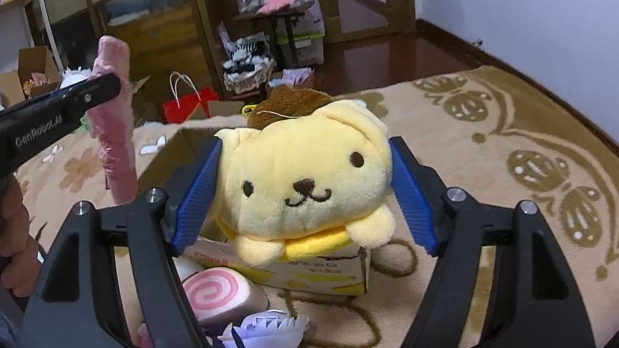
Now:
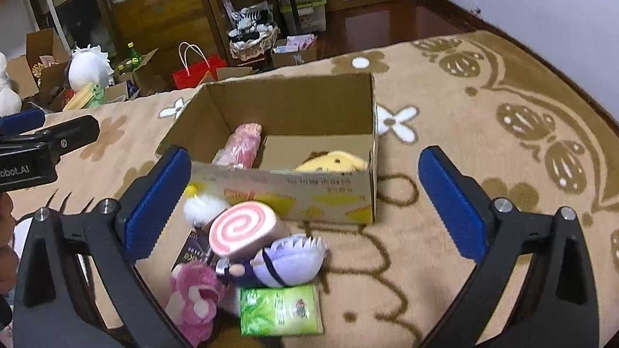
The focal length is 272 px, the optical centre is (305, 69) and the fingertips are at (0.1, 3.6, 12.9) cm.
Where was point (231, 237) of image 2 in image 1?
[200, 304]
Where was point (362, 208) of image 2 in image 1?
[352, 284]
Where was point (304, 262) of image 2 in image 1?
[279, 342]
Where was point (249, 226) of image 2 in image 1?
[220, 296]
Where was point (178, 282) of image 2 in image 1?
[144, 338]
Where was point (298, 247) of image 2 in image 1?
[272, 327]
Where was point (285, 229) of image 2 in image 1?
[262, 299]
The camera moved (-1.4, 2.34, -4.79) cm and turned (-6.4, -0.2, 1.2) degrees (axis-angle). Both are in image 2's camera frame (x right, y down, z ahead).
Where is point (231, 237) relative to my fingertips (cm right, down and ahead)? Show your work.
Match in image 1: (200, 304)
Lens distortion: too large to triangulate
Depth ≈ 23.4 cm
Right of the camera ≈ -7.7 cm
Down from the camera ≈ 17.3 cm
From the fingertips = (right, down, depth) - fingertips = (-7.7, 17.3, 23.4) - (0.1, 3.6, 12.9) = (-7.8, 13.7, 10.5) cm
Would the fingertips close on that exact spot? no
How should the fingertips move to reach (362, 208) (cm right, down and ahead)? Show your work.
Match in image 1: (352, 284)
Lens distortion: too large to triangulate
Depth ≈ 24.5 cm
Right of the camera ≈ 5.7 cm
Down from the camera ≈ 14.0 cm
From the fingertips = (right, down, depth) - fingertips = (5.7, 14.0, 24.5) - (0.1, 3.6, 12.9) = (5.6, 10.4, 11.6) cm
Would the fingertips close on that exact spot? no
